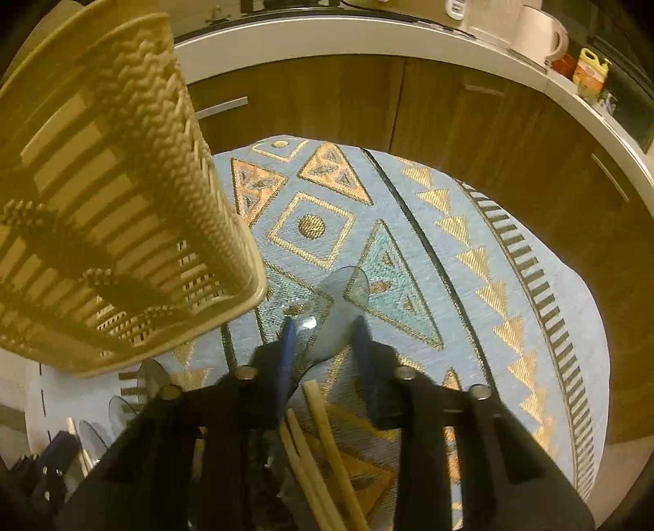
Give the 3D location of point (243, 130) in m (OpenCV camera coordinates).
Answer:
(-0.107, -0.178, 0.283)

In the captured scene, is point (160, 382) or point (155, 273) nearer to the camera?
point (155, 273)

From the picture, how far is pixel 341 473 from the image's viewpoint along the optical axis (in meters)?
0.092

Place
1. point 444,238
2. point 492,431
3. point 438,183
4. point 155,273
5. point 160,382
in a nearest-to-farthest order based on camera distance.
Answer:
point 492,431 → point 155,273 → point 160,382 → point 444,238 → point 438,183

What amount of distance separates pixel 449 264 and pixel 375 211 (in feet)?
0.198

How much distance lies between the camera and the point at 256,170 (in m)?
0.186

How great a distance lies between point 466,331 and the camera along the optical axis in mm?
127

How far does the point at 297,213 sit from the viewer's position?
0.540 feet

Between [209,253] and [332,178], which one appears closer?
[209,253]

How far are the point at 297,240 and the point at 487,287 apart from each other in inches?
4.97

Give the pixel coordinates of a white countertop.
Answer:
[368,34]

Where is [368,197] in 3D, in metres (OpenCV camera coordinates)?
(0.030, -0.049, 0.171)

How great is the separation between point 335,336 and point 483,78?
508 millimetres

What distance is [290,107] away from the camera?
280mm

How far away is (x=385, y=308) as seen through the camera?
13.5 cm

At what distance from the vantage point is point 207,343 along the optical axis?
0.126 meters

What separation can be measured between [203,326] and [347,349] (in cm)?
7.9

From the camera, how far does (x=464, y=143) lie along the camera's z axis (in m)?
0.459

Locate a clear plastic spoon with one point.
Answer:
[343, 302]
